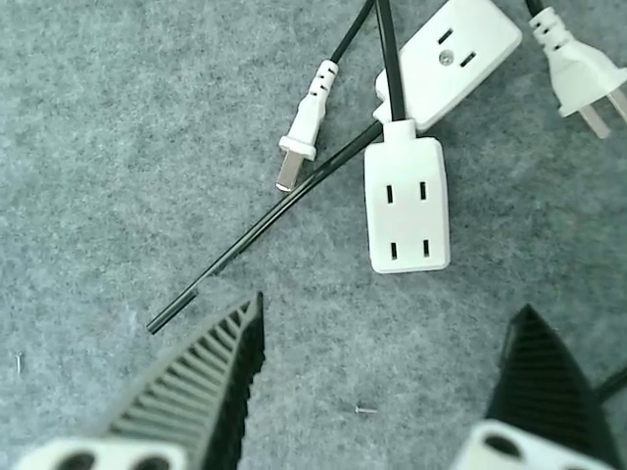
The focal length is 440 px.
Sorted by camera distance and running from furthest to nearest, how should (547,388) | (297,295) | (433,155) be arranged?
(297,295) > (433,155) > (547,388)

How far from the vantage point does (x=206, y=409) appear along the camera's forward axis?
8.4 cm

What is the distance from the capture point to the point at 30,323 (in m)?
0.20

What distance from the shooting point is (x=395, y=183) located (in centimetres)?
16.1

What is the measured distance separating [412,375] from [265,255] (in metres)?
0.08

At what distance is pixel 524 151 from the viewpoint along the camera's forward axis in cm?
18.1

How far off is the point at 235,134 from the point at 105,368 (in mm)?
120

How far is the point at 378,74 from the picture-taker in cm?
18.7

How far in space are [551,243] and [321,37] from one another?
128 millimetres

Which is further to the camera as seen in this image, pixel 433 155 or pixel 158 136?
pixel 158 136

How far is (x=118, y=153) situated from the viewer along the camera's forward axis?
196 millimetres

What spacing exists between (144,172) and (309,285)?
0.09m

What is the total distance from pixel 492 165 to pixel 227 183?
0.364 feet

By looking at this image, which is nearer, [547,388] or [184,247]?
[547,388]

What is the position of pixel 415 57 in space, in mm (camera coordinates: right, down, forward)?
(37, -66, 163)

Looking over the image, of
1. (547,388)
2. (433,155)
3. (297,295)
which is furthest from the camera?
(297,295)

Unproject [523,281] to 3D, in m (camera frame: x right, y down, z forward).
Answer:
(0.086, 0.018, 0.183)

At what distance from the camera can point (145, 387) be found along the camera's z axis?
0.293 feet

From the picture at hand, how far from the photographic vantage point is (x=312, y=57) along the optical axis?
18.9 cm

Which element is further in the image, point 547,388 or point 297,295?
point 297,295

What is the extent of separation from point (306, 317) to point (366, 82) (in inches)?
4.07

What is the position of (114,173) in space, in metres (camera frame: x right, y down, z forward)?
(-0.088, -0.028, 0.197)

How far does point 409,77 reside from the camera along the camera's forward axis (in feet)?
0.54
